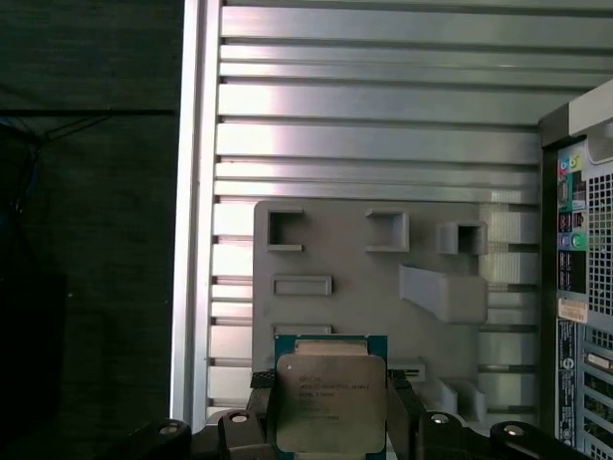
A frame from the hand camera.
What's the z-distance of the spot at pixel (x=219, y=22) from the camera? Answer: 0.397 m
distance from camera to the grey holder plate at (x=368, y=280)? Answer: 0.380 m
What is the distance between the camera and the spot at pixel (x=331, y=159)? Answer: 0.392 m
